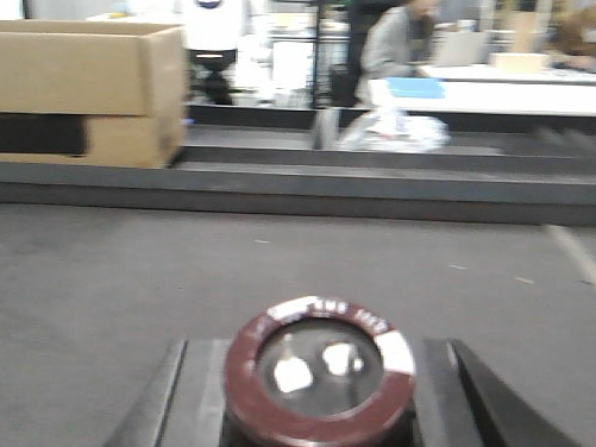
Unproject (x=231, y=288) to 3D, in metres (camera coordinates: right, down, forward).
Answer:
(-0.093, 0.091, 0.821)

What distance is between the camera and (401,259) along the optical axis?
90.0cm

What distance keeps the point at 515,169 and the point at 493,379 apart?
4.106ft

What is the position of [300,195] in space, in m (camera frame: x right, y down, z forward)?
(0.004, -0.050, 1.050)

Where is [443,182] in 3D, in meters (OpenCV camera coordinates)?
(0.254, -0.072, 1.014)

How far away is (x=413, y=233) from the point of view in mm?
988

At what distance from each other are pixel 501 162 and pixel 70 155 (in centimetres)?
87.9

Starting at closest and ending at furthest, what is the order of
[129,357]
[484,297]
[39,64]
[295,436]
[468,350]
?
[295,436] < [468,350] < [129,357] < [484,297] < [39,64]

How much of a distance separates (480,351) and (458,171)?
0.656 meters

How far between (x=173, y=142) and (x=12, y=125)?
282mm

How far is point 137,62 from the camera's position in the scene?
3.327 ft

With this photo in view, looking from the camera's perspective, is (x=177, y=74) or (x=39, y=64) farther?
(x=177, y=74)

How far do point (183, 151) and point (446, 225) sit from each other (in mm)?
599

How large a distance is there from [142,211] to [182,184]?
0.288ft

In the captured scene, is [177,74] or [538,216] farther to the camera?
[177,74]

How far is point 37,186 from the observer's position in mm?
1088

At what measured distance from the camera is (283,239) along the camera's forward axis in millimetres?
962

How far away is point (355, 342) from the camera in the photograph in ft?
0.304

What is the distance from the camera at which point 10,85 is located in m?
1.038

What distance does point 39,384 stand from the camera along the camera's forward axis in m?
0.634

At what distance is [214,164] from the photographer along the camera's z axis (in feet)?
4.219

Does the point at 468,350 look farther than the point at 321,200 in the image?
No

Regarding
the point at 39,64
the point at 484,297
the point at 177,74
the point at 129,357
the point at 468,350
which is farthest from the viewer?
the point at 177,74
